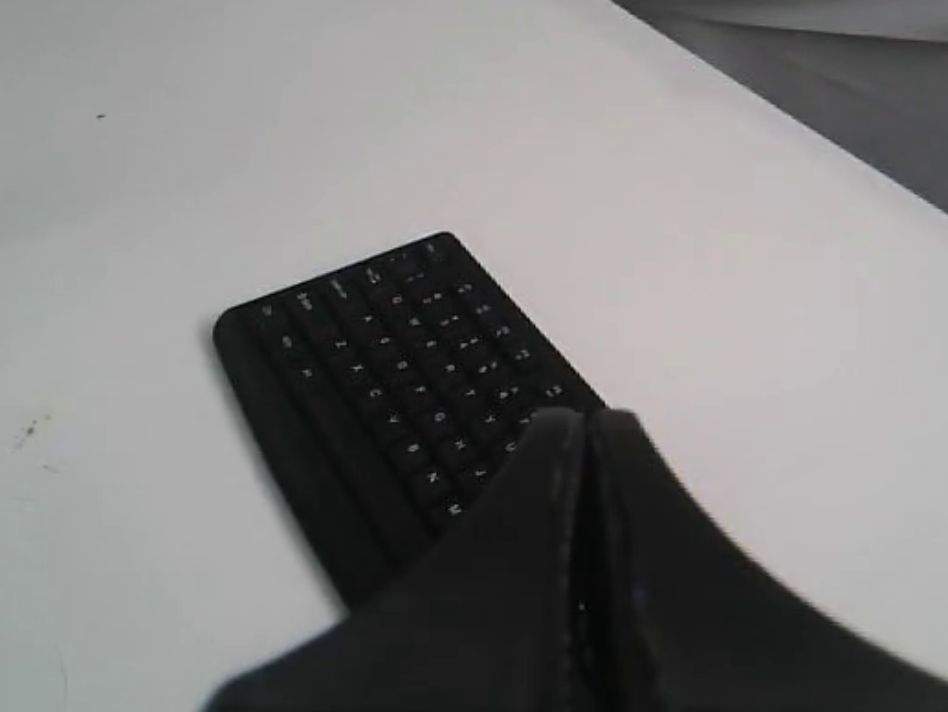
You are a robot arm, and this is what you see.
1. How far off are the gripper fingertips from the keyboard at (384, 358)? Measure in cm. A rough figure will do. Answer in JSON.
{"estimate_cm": 34}
